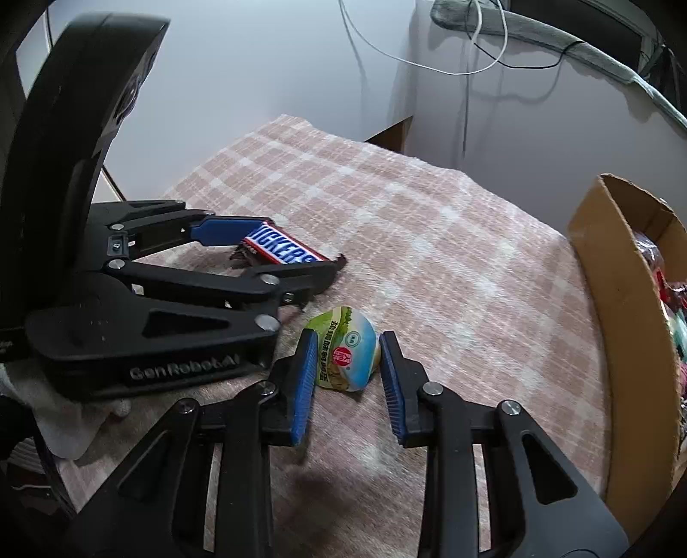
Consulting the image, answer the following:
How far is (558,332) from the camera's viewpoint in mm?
116

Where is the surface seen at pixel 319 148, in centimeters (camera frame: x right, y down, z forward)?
(-2.4, -11.7, 23.4)

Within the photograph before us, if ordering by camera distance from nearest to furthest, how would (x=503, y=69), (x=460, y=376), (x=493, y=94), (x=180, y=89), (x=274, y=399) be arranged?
1. (x=274, y=399)
2. (x=460, y=376)
3. (x=180, y=89)
4. (x=503, y=69)
5. (x=493, y=94)

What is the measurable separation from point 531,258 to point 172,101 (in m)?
0.349

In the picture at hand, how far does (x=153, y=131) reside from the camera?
0.190 metres

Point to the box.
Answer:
[601,266]

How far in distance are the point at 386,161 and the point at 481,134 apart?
423mm

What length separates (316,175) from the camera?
0.208 meters

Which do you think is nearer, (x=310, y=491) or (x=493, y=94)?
(x=310, y=491)

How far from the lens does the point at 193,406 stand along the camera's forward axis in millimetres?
66

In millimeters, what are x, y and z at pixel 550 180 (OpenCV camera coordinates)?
(435, -192, 411)

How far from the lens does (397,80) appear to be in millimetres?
438

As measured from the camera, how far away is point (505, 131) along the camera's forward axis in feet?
1.389

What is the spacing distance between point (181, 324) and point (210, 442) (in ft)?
0.129

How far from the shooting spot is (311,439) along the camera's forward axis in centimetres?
10.2

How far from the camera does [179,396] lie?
0.111 meters

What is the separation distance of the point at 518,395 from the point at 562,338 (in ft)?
0.160

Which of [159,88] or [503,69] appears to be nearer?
[159,88]

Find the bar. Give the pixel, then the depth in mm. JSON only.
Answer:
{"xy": [284, 251], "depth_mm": 139}
